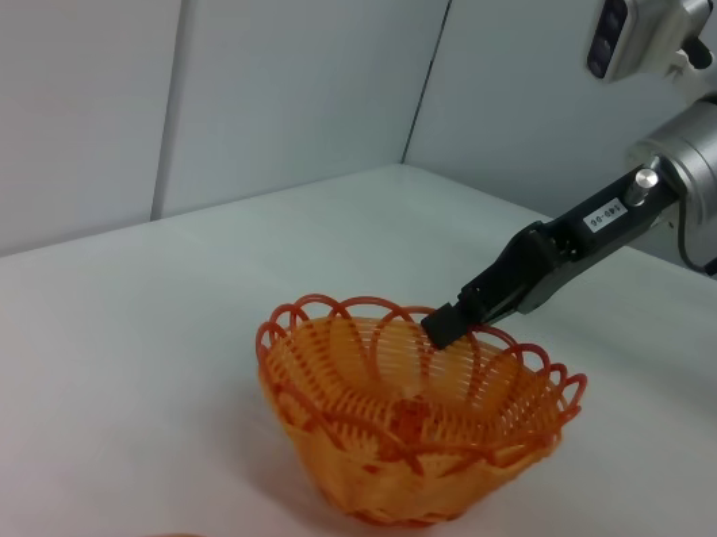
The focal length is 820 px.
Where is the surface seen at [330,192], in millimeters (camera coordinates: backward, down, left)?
(-763, -70, 26)

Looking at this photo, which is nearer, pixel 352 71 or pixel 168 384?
pixel 168 384

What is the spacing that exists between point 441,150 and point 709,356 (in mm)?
396

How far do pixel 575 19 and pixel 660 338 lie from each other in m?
0.360

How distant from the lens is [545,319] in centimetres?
60.5

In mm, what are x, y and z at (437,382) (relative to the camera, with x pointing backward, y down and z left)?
(-411, 57, -39)

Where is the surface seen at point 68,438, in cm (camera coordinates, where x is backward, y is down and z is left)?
(-35.0, 7.3, 12.4)

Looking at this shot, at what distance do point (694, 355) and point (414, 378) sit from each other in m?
0.292

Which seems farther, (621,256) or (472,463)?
(621,256)

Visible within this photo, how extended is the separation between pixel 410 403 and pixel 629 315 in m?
0.308

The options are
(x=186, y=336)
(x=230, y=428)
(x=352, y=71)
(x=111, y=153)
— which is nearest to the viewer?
(x=230, y=428)

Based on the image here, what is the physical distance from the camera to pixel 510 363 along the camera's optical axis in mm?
403

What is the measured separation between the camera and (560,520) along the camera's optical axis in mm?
387

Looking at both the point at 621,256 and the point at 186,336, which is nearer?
the point at 186,336

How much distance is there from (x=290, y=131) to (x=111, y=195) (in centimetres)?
20.1

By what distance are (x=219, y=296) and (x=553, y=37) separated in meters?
0.502

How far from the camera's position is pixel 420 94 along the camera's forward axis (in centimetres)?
89.8

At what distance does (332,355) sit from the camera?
401mm

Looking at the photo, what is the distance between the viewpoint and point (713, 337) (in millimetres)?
656

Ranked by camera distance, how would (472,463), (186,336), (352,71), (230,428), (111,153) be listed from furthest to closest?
(352,71)
(111,153)
(186,336)
(230,428)
(472,463)

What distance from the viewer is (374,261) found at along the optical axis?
62.7cm

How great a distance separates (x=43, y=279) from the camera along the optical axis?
0.474 metres

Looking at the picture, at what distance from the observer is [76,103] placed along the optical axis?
0.485 m
